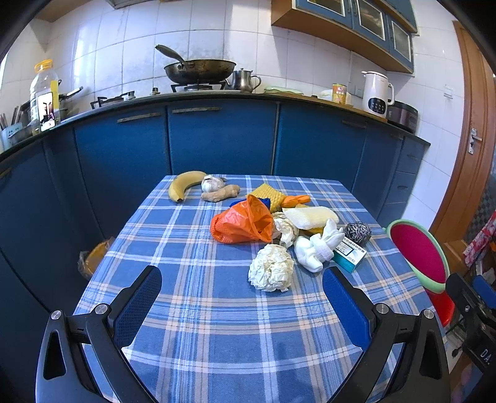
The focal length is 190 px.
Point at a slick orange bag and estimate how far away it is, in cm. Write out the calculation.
Location: (248, 220)
Edges: (212, 219), (272, 218)
Span in pixels = √((272 − 212)² + (219 − 218)²) = 60 px
Physical span ≈ 9.3 cm
Distance = focal length × physical span / span in pixels = 190 × 9.3 / 60 = 29.5 cm
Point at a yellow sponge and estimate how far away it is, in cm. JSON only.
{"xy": [264, 191], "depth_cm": 40.0}
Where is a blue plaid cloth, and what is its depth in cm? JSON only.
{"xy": [216, 339], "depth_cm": 17.2}
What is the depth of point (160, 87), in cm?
84.3
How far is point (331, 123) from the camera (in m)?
0.660
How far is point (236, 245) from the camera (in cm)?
30.7
